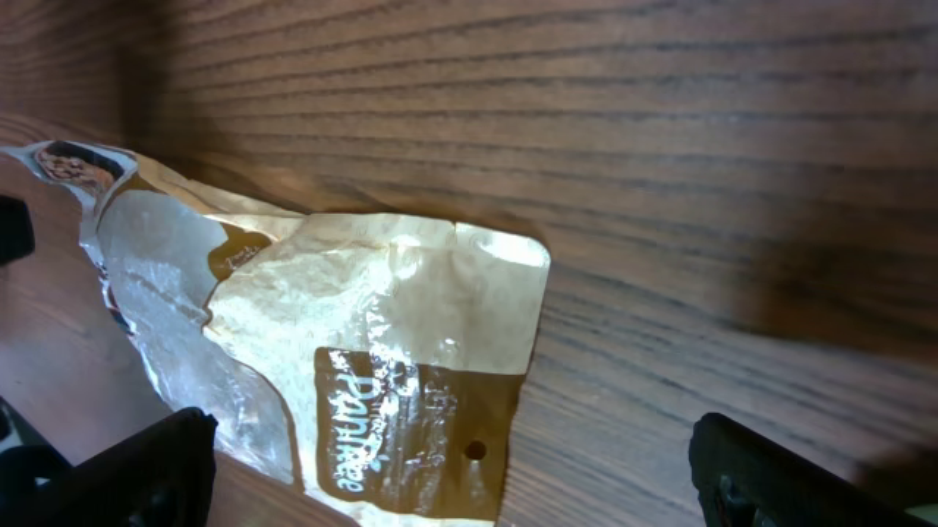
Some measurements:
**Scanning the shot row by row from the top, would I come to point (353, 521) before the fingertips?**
No.

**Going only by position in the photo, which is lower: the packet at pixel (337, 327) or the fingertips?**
In the photo, the fingertips appear lower than the packet at pixel (337, 327).

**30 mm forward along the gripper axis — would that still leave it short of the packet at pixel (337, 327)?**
yes

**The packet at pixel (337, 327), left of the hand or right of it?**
Left, that's it.

